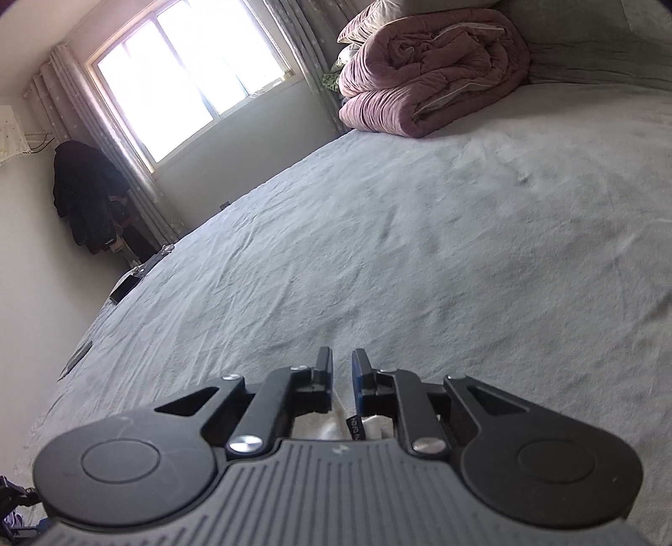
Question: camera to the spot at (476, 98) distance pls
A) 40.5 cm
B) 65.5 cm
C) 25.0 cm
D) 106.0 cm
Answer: B

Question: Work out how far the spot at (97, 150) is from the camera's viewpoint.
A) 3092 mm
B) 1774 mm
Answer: B

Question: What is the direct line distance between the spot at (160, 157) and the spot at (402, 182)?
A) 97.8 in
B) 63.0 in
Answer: A

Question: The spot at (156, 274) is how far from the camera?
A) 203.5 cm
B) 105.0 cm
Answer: B

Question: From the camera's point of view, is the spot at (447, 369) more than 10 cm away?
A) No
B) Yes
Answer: B

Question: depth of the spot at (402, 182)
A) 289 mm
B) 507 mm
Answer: B

